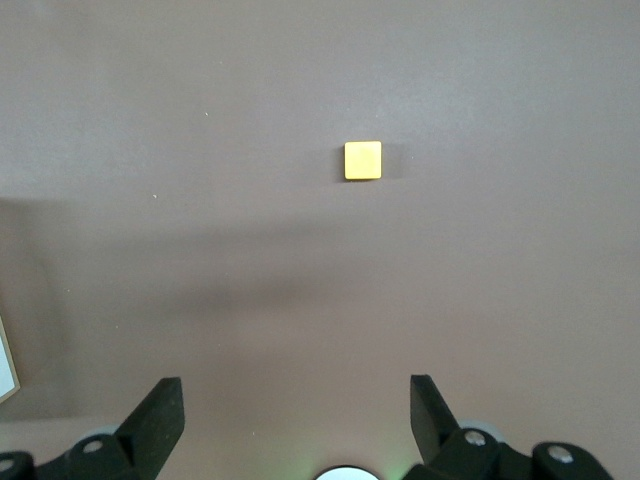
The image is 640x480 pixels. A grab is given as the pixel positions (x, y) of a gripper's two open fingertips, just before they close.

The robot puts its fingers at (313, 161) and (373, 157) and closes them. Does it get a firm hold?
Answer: No

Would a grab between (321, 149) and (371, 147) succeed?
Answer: No

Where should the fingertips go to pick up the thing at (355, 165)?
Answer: [[338, 159], [386, 159]]

